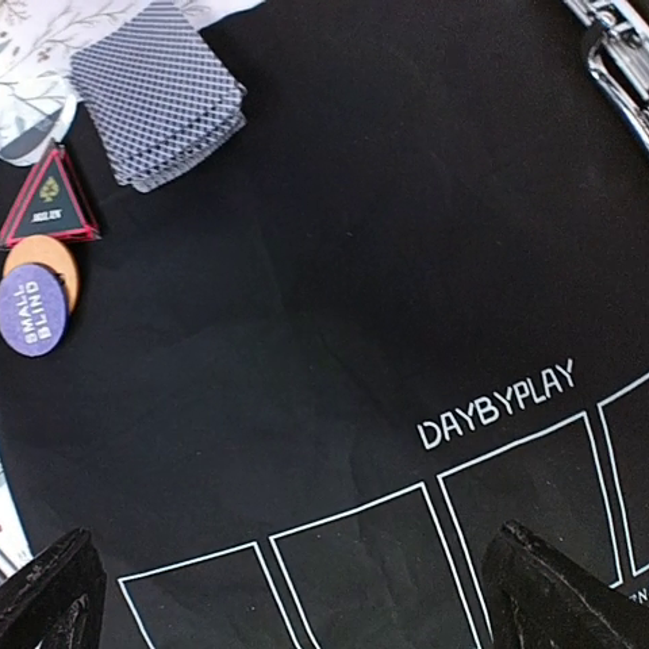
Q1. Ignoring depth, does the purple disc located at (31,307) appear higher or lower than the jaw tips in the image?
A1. In the image, the purple disc located at (31,307) appears higher than the jaw tips.

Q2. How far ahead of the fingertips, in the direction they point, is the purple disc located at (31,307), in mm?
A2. Estimated 128 mm.

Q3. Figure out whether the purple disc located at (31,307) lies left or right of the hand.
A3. Looks like left.

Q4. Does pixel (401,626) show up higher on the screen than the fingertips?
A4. No.

